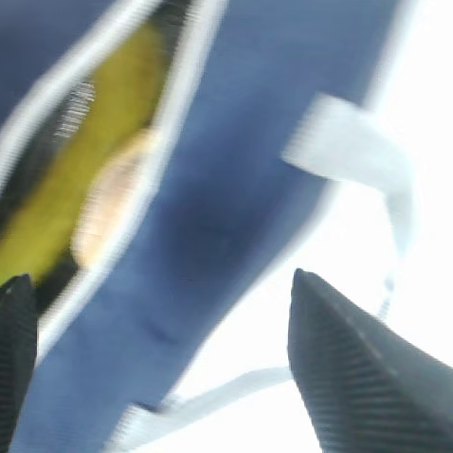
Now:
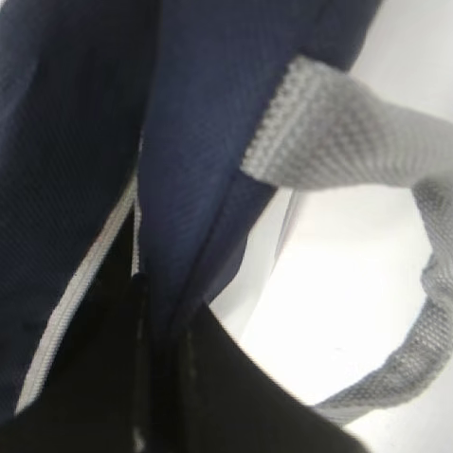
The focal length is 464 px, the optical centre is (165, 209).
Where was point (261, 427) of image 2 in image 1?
on the gripper
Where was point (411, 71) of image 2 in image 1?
out of view
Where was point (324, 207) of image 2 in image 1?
out of view
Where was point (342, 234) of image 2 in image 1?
out of view
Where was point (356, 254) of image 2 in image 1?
out of view
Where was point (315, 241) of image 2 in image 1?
out of view
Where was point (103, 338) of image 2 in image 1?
on the gripper
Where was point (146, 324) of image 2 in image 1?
on the gripper
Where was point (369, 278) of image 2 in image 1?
out of view
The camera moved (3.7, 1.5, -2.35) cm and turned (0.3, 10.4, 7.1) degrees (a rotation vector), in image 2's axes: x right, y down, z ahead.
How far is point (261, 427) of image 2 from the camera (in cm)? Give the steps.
Same point in image 1: it moves with the camera, so can't triangulate
Depth ≈ 6.0 cm
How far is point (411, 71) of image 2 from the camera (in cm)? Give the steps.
Same point in image 1: out of view, so can't triangulate
Depth ≈ 28.6 cm
